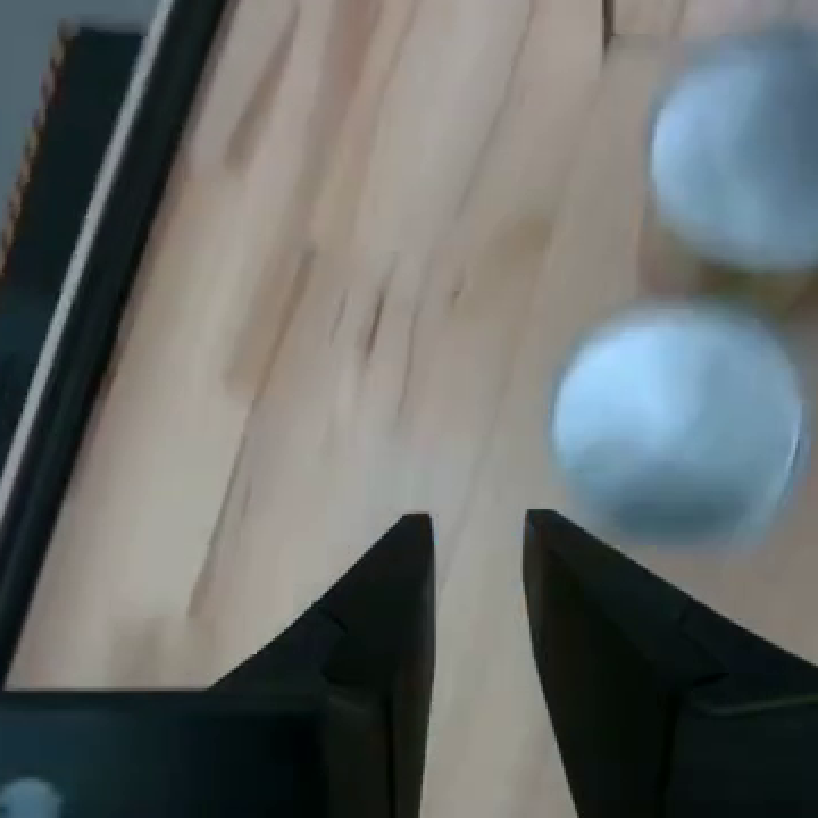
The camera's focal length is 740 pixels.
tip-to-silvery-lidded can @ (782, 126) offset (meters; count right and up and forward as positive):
(+0.09, +0.06, +0.12)
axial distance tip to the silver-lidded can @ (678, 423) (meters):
0.09
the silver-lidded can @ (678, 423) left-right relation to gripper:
right
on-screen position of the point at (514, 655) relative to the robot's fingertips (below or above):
below
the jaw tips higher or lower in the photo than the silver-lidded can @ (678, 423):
lower
